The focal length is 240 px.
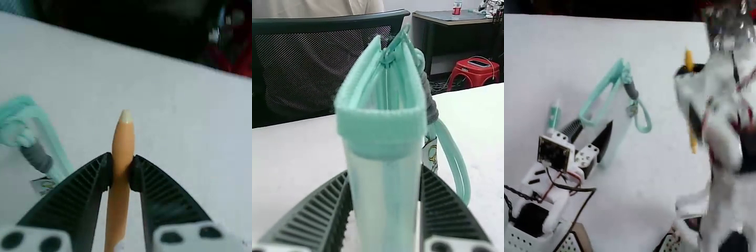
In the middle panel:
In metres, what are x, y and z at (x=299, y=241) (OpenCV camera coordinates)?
(-0.027, 0.040, 0.083)

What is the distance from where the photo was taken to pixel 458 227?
90 mm

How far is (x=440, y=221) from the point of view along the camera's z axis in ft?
0.30

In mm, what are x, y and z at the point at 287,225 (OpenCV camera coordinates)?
(-34, 37, 89)

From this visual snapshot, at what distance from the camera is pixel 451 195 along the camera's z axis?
10.6 centimetres

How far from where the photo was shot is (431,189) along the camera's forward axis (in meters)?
0.11

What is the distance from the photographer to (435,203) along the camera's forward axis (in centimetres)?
10.3

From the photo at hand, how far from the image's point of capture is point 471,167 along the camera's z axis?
0.37 meters

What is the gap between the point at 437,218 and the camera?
95mm

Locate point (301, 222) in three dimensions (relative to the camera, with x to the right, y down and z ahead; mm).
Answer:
(-29, 37, 91)

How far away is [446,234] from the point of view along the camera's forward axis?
0.09 metres

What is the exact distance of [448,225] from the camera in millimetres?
90
